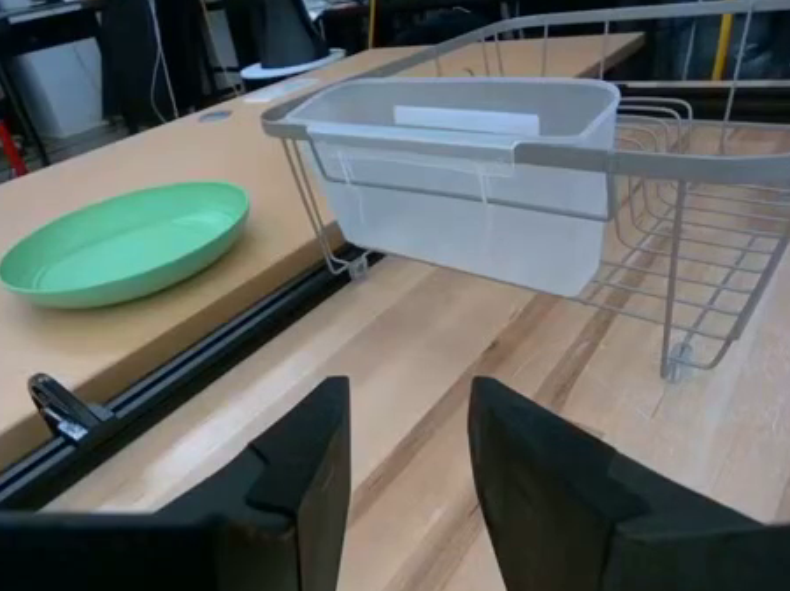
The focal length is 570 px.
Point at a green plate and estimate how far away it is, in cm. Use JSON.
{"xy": [132, 242], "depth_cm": 64.7}
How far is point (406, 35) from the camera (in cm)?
222.5
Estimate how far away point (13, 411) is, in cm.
41.1
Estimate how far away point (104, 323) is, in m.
0.501
